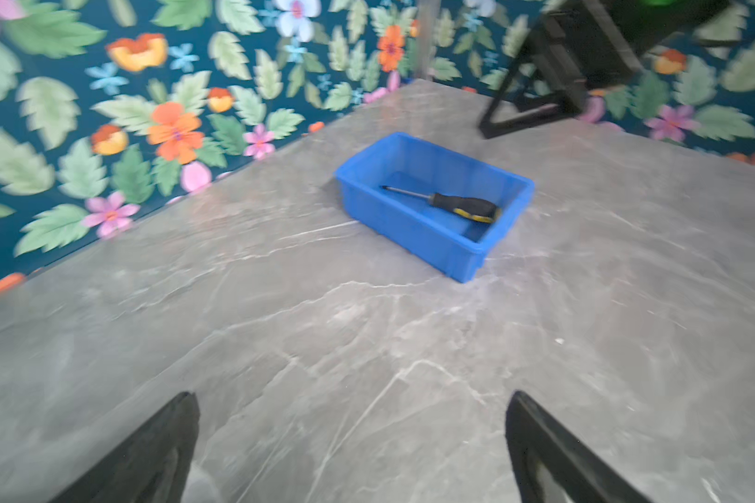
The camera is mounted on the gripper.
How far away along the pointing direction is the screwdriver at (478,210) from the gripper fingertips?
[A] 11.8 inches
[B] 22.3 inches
A
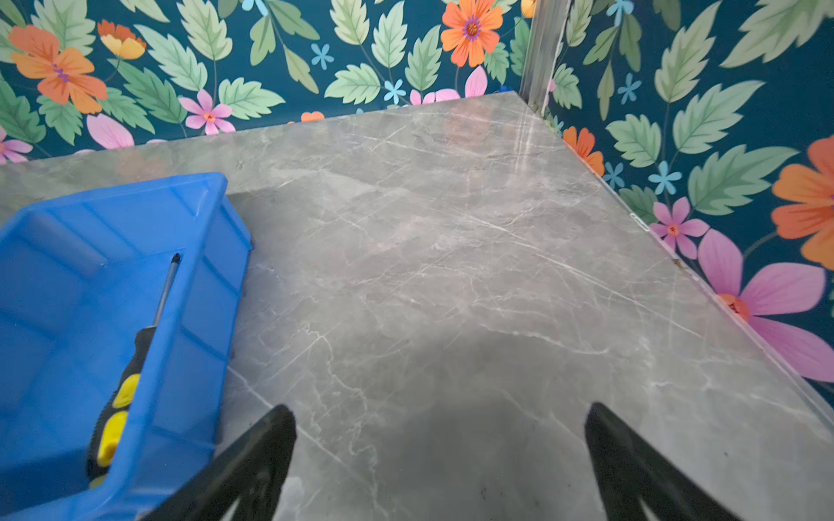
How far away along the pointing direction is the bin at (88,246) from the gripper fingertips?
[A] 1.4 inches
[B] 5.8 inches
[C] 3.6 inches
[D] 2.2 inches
B
